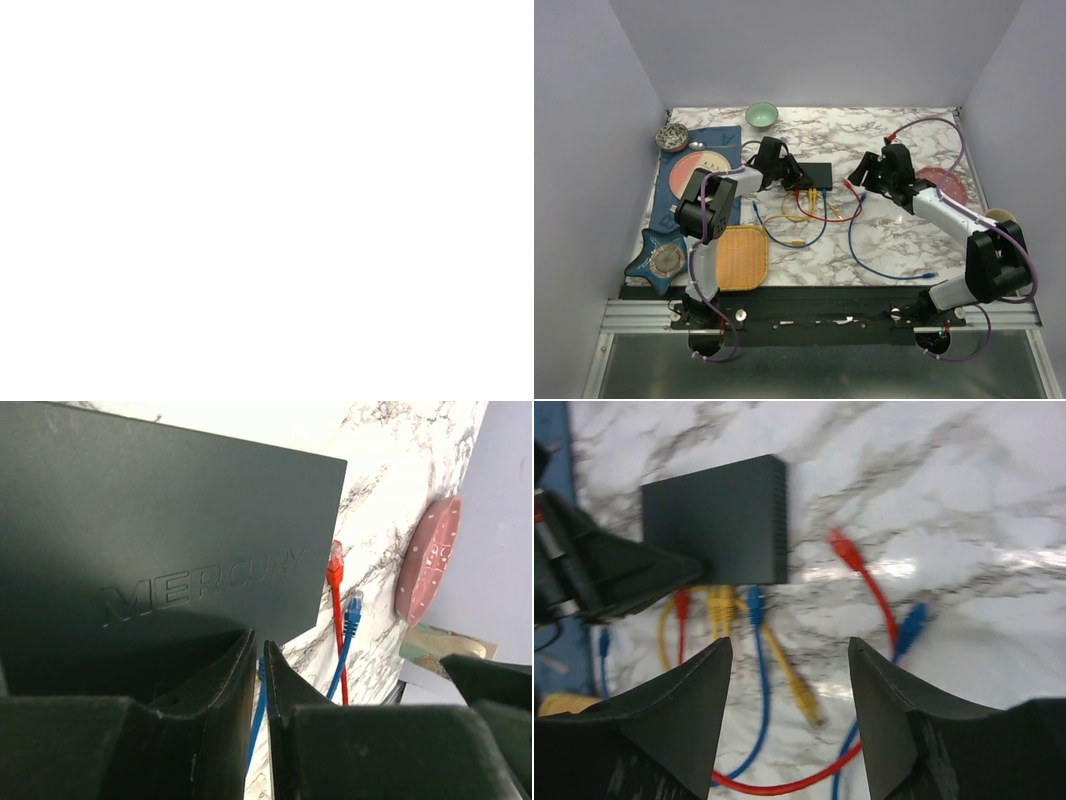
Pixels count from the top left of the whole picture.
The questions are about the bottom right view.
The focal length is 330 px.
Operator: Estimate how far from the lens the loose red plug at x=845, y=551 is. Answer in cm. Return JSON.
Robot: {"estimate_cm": 23.9}
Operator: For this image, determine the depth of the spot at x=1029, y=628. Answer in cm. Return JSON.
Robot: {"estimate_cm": 19.4}
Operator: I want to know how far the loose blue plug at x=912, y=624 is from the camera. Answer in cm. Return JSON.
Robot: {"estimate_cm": 21.7}
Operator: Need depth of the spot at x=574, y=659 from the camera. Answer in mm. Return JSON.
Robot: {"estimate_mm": 428}
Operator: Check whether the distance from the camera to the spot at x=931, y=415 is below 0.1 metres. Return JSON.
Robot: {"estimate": false}
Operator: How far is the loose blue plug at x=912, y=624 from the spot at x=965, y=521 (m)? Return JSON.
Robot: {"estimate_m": 0.073}
